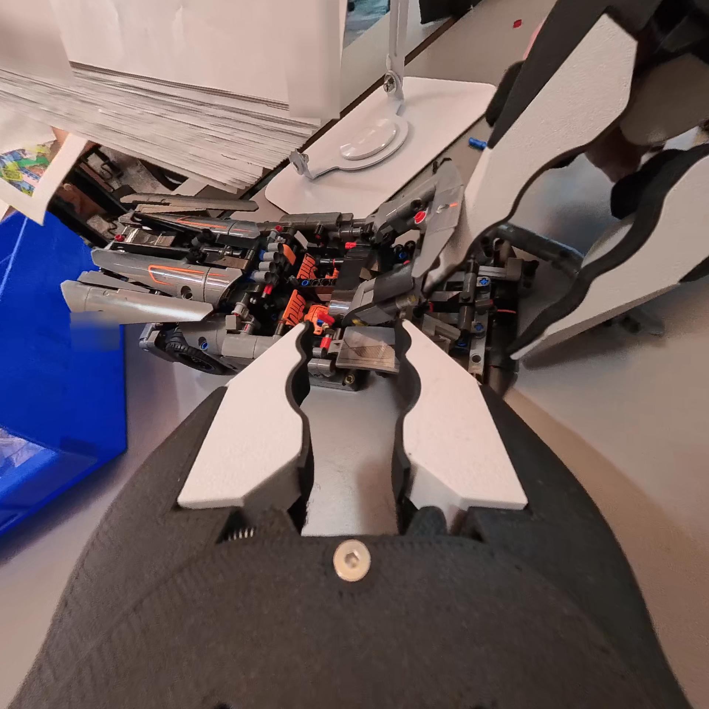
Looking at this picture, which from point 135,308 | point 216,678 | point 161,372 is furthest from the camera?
point 161,372

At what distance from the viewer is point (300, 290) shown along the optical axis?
20.0 centimetres

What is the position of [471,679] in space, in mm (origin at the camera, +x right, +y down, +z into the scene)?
(15, 41, 38)

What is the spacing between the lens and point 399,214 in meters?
0.162

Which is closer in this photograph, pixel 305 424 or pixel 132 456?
pixel 305 424

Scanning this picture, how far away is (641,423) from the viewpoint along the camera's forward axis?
0.138 meters

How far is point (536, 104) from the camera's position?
102 mm

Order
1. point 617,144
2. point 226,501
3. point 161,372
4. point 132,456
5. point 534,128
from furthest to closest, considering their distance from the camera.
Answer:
point 161,372
point 132,456
point 617,144
point 534,128
point 226,501

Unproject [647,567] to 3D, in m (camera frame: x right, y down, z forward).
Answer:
(0.116, 0.084, 0.117)

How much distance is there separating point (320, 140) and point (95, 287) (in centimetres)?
30.0

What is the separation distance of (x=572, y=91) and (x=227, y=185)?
0.165 metres

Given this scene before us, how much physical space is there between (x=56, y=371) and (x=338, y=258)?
224mm

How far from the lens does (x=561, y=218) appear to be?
20.2cm

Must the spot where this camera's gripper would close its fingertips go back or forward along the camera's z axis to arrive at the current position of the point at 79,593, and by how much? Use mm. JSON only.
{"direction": "back", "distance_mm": 103}

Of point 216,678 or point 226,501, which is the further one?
point 226,501

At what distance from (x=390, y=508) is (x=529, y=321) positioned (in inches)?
5.29

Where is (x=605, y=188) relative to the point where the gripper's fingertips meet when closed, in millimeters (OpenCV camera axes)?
(169, -97, 49)

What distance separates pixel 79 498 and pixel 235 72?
31.2 centimetres

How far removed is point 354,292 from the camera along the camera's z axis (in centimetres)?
16.3

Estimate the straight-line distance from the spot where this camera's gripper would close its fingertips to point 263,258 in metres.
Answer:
0.087

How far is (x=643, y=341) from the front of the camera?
15.3cm

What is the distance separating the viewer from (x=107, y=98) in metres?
0.153

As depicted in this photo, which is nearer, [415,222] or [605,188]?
[415,222]

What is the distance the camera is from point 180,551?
5.4 centimetres

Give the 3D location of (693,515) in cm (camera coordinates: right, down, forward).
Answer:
(13.6, 6.4, 11.9)

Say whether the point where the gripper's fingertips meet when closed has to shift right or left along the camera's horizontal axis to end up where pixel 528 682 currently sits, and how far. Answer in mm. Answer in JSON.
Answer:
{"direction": "right", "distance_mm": 22}

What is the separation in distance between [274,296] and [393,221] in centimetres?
9.0
